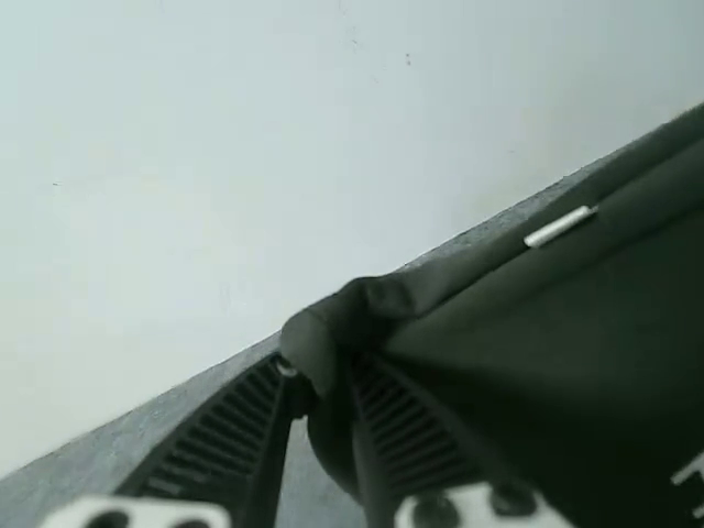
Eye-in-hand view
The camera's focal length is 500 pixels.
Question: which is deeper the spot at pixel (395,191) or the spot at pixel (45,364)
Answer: spot at pixel (45,364)

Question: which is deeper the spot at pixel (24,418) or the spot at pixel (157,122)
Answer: spot at pixel (24,418)

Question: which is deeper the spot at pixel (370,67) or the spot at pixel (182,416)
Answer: spot at pixel (182,416)

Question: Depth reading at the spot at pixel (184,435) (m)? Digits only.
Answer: 0.092

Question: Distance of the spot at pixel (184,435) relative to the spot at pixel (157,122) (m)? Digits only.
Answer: 0.263

